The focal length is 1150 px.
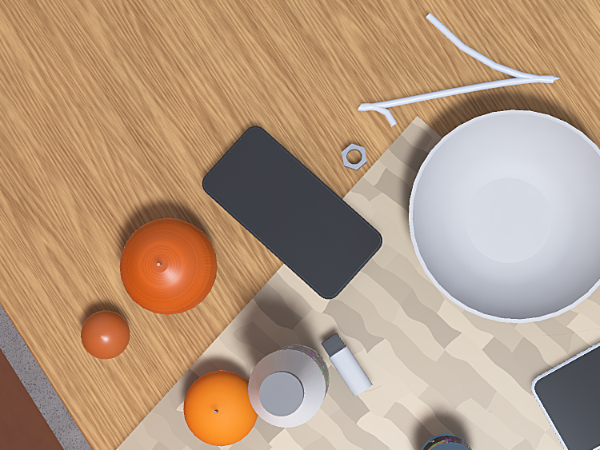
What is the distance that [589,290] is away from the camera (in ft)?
2.916

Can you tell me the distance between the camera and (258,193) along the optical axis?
0.952m

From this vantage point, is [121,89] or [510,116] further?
[121,89]

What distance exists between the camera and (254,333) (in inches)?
37.49

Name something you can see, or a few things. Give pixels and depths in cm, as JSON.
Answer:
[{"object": "phone", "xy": [292, 213], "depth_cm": 94.9}, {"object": "ball", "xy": [105, 335], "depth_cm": 92.2}, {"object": "nut", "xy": [351, 149], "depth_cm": 95.1}]

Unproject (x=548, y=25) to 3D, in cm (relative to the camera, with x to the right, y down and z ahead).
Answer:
(20.7, -16.6, 95.9)

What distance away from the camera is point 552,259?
3.068 ft

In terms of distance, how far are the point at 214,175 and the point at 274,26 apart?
13.6cm

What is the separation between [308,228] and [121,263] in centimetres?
15.5

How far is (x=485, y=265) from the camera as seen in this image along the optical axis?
0.940 m

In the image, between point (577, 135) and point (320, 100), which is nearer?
point (577, 135)

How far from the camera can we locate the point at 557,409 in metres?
0.926

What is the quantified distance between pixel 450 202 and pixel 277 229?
0.143 m

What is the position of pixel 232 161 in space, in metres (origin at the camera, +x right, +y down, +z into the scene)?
(-0.056, -0.052, 0.955)

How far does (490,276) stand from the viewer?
0.936 meters

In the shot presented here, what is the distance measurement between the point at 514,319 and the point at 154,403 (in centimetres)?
30.2

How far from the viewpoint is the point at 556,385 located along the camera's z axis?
0.927m
